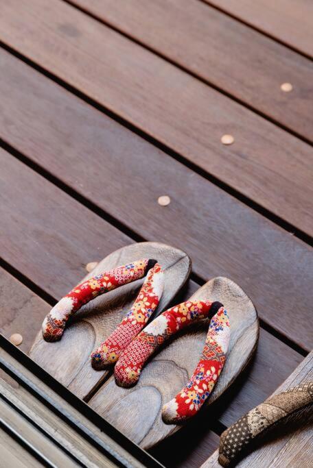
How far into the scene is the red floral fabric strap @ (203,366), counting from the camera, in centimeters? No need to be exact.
Approx. 80 centimeters.

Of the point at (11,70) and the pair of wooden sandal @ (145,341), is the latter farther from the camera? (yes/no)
No.

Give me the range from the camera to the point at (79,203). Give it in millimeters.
Approx. 983 millimeters.

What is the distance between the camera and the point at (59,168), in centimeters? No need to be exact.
Approx. 101 centimeters.

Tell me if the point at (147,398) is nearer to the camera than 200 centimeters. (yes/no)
Yes.

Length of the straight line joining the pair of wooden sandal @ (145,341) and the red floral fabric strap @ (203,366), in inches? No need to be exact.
Approx. 2 inches.

